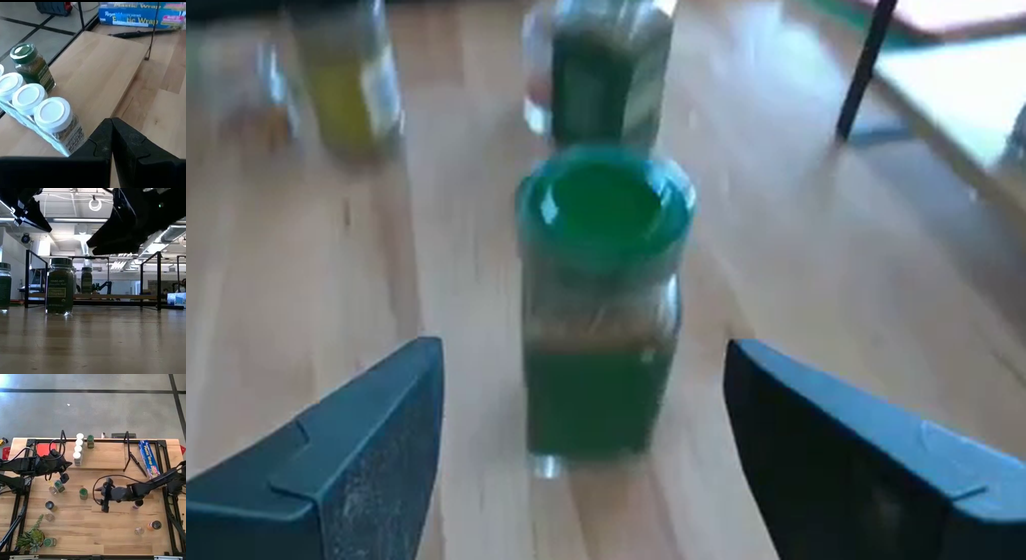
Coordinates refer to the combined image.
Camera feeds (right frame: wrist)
Prompt: Looking down the gripper's axis, how far ahead of the tips is the green-lidded jar @ [604, 299]?
Response: 5.5 centimetres

Prompt: Estimate the left/right move needed to align the gripper with the green-lidded jar @ [604, 299].
Response: right: 0.9 centimetres

